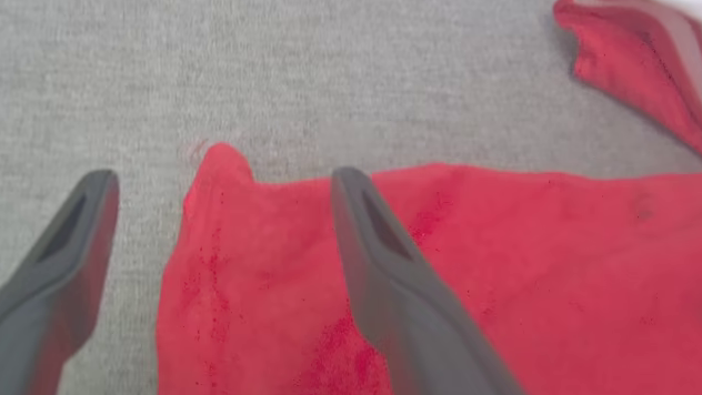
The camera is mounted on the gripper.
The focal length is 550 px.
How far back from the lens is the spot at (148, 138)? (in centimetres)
Approximately 17.4 centimetres.

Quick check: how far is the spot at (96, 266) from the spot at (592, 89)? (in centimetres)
Approximately 21.4 centimetres.

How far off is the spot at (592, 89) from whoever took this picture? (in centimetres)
Approximately 23.7 centimetres.

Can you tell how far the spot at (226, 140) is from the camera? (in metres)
Approximately 0.182 metres.

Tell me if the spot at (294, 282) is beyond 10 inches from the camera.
No.

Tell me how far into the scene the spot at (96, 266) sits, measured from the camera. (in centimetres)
Approximately 8.1 centimetres.

